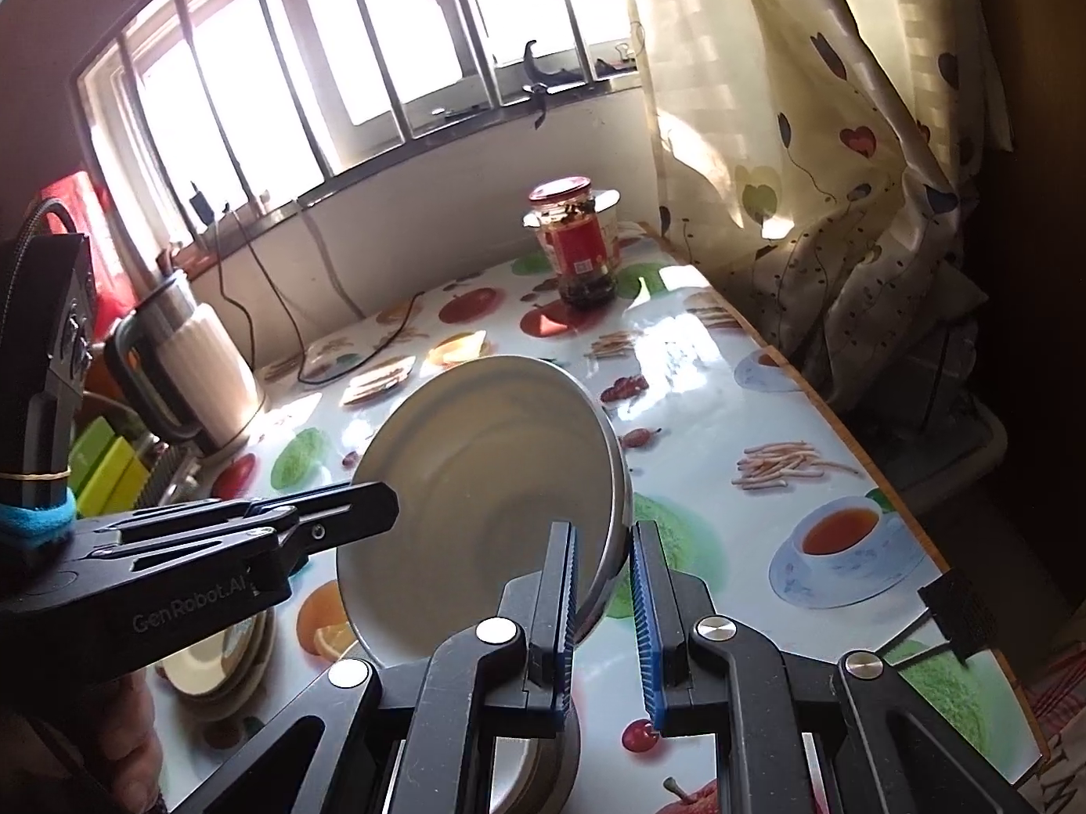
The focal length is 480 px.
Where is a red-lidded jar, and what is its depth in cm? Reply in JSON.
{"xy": [564, 205], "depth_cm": 44.2}
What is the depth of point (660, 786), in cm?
17.5
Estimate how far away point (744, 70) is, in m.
0.42
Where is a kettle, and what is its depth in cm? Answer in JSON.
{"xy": [203, 375], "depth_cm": 45.0}
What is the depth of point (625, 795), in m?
0.17
